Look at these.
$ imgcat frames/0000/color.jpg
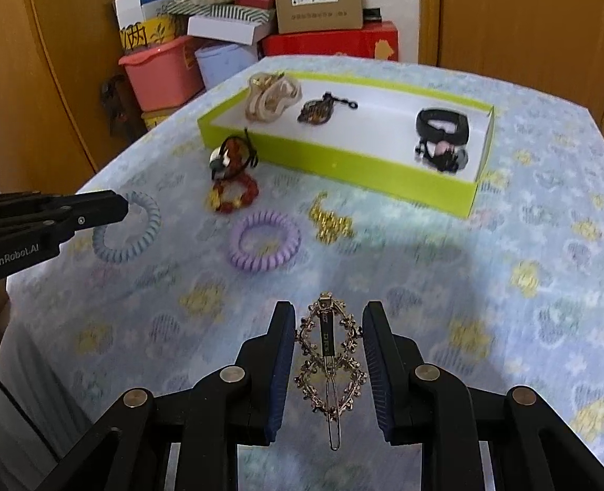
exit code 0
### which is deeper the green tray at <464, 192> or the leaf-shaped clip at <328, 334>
The green tray

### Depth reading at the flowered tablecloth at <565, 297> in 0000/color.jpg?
~0.16 m

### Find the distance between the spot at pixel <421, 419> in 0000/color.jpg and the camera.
~0.06 m

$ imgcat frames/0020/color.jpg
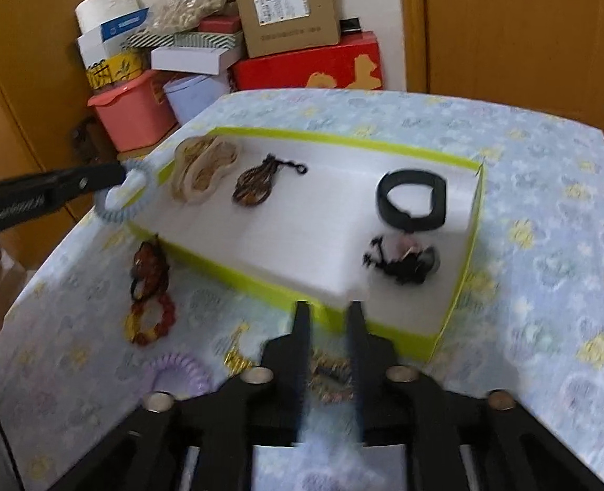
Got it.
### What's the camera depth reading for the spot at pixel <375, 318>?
~0.18 m

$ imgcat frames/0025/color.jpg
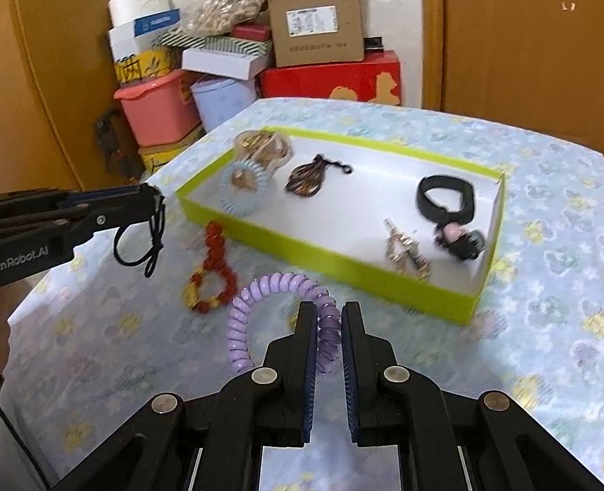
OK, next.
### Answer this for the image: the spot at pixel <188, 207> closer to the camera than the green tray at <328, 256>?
No

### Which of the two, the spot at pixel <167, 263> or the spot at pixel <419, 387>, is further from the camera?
The spot at pixel <167, 263>

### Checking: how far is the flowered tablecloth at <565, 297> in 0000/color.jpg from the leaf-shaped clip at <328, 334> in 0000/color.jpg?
~0.17 m

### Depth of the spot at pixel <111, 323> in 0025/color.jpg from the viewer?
~0.24 m

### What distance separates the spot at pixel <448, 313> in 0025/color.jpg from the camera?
~0.19 m

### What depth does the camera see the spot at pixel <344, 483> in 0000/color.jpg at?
~0.12 m

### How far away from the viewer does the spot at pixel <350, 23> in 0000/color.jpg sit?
~0.75 m

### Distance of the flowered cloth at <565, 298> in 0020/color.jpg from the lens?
~0.16 m

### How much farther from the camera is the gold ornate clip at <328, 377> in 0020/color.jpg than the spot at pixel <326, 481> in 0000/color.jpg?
0.04 m

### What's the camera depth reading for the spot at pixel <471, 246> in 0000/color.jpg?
~0.20 m

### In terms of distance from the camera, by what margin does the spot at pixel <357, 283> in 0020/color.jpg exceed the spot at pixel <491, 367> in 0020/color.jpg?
~0.06 m

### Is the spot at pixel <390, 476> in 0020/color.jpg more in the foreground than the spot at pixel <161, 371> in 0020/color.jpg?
Yes

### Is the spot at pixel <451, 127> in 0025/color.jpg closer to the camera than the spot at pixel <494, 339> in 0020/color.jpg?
No

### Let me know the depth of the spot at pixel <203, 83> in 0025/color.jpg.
~0.80 m

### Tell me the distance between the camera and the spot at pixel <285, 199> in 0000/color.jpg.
~0.26 m

